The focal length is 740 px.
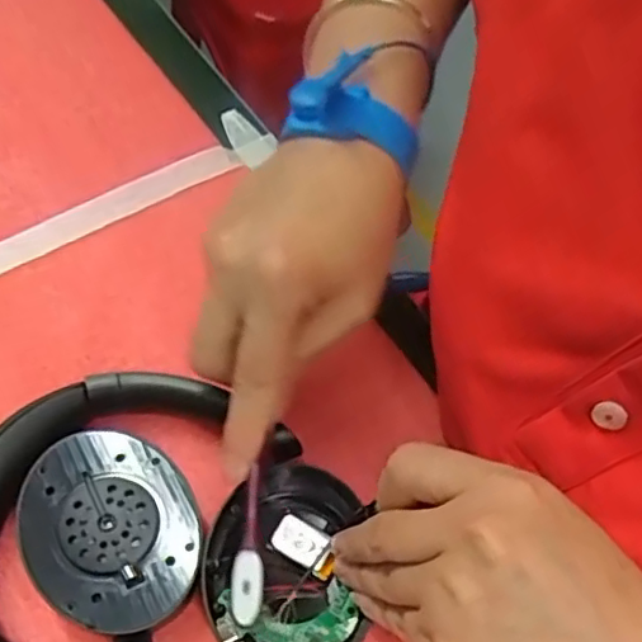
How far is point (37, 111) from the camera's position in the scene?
1.504 ft

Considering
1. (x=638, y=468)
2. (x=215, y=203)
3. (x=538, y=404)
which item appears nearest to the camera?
(x=638, y=468)

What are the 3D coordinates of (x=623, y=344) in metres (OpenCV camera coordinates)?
(0.098, 0.009, 0.246)

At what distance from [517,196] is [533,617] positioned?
151 millimetres

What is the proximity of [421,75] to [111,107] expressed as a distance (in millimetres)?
204

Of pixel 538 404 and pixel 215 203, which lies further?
pixel 215 203

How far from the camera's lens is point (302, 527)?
31.4 cm

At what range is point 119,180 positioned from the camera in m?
0.433

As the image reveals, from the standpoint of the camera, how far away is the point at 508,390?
28.9 cm

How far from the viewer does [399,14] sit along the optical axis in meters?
0.359

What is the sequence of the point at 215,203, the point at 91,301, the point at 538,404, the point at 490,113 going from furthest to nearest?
the point at 215,203
the point at 91,301
the point at 490,113
the point at 538,404

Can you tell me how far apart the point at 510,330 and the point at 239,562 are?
13.7 cm

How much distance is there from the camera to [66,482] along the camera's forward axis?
0.302 metres

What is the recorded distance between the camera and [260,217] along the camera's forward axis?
0.978 ft

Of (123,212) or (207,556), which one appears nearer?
(207,556)

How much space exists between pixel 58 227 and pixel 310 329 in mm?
180

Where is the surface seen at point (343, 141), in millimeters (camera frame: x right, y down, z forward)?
(9, -70, 323)

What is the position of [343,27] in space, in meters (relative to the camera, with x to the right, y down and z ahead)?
(0.010, -0.128, 0.366)

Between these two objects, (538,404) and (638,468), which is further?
(538,404)

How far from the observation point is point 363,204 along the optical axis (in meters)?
0.303

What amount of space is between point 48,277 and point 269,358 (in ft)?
0.525

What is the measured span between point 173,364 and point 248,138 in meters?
0.165

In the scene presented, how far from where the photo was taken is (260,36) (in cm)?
100.2
